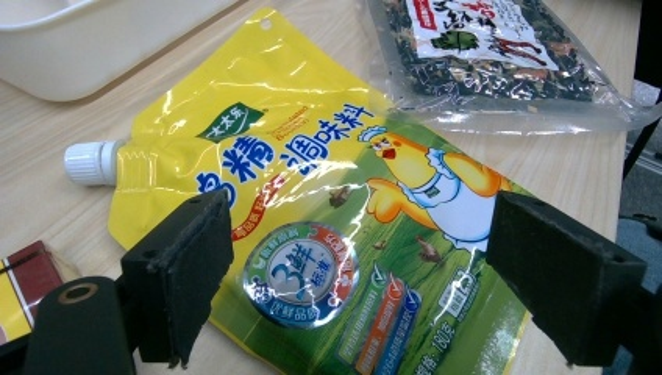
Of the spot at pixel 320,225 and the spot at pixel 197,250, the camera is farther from the spot at pixel 320,225.
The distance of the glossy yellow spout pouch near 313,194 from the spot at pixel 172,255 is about 8.6 cm.
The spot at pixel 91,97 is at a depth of 20.0 cm.
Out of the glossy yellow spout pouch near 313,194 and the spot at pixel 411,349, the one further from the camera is the glossy yellow spout pouch near 313,194.
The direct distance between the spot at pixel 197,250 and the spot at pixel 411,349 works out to 8.0 cm.
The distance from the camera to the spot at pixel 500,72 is 22.5 cm.
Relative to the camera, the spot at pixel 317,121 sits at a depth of 17.5 cm.
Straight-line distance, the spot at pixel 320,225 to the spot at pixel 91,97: 16.6 cm.
